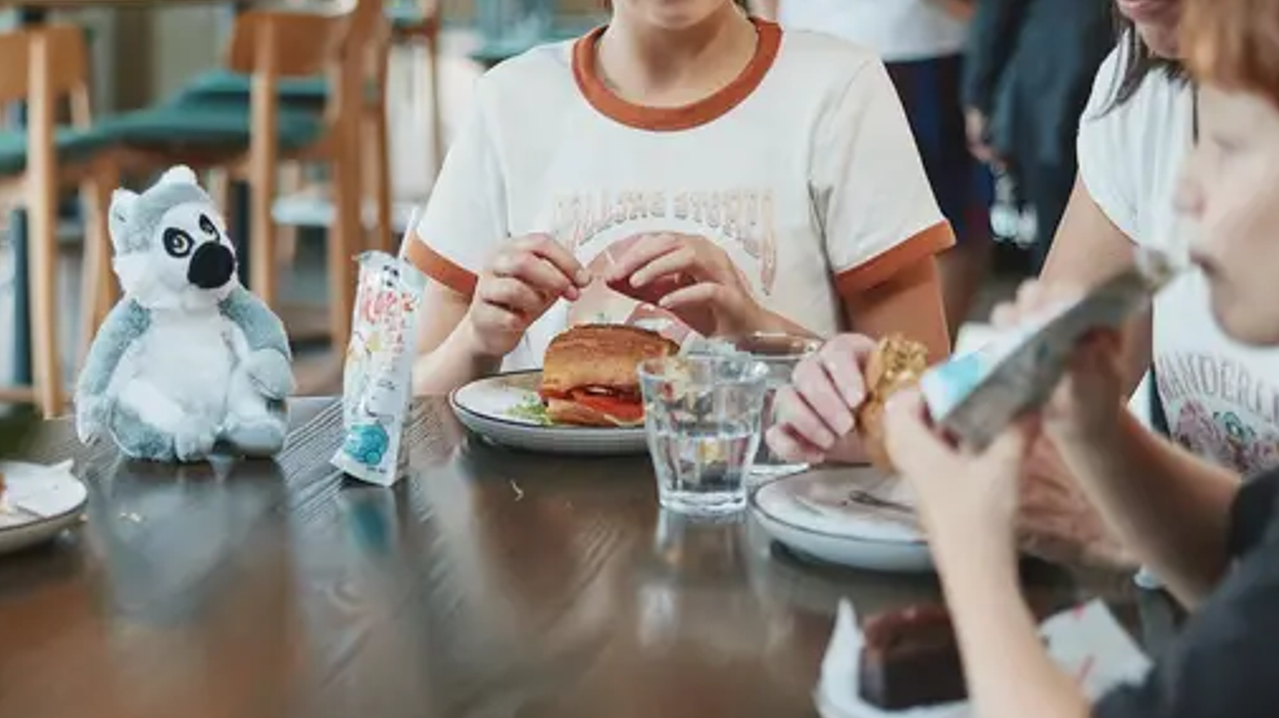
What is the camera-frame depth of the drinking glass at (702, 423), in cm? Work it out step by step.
Edges: (702, 354), (702, 515)
Real span across the line of sight ≈ 11.5 cm
Span in the image = 515 − 354 = 161 px
Focal length ≈ 2850 px
Distance = focal length × real span / span in the image = 2850 × 11.5 / 161 = 203.6 cm
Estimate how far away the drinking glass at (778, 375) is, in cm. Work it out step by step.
Edges: (769, 332), (791, 474)
Real span across the line of sight ≈ 11.0 cm
Span in the image = √((791 − 769)² + (474 − 332)²) = 144 px
Distance = focal length × real span / span in the image = 2850 × 11.0 / 144 = 217.7 cm
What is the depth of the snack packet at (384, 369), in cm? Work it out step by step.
Edges: (393, 254), (364, 483)
Real span across the line of sight ≈ 17.3 cm
Span in the image = √((393 − 364)² + (483 − 254)²) = 231 px
Distance = focal length × real span / span in the image = 2850 × 17.3 / 231 = 213.4 cm
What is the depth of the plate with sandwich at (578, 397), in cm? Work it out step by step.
Edges: (451, 408), (676, 346)
Real span across the line of sight ≈ 18.7 cm
Span in the image = √((676 − 451)² + (408 − 346)²) = 233 px
Distance = focal length × real span / span in the image = 2850 × 18.7 / 233 = 228.7 cm
